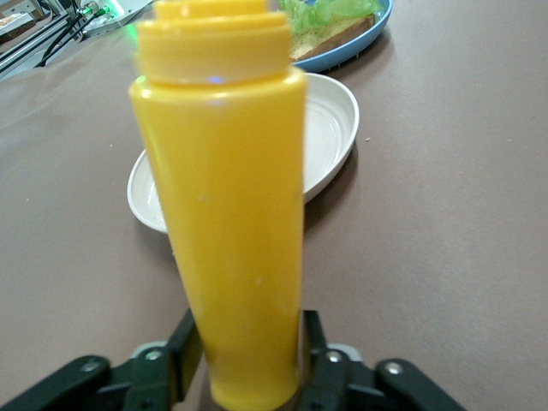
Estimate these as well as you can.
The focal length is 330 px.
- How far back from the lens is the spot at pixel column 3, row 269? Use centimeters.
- Looks like 30.0 cm.
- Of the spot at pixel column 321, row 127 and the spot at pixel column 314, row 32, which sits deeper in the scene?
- The spot at pixel column 314, row 32 is further away.
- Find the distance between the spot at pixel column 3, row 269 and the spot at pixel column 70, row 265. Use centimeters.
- The distance is about 8.4 cm.
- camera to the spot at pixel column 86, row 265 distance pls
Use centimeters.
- 26.5 cm from the camera.
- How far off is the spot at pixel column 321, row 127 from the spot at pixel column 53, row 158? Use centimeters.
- 36.9 cm
